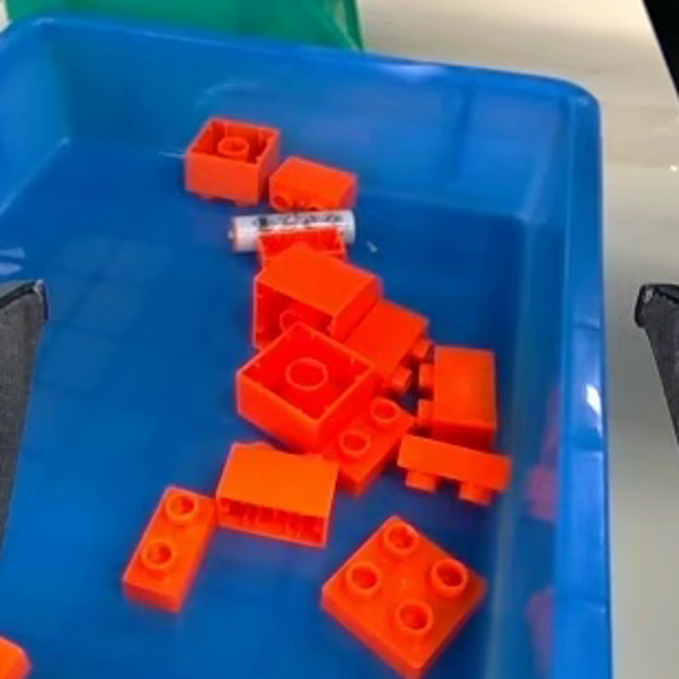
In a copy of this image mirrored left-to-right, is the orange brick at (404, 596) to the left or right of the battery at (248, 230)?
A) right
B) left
B) left
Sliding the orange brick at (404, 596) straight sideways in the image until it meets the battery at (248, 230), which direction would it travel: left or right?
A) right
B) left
B) left
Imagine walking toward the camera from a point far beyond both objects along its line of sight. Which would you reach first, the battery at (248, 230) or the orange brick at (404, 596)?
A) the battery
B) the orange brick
A) the battery
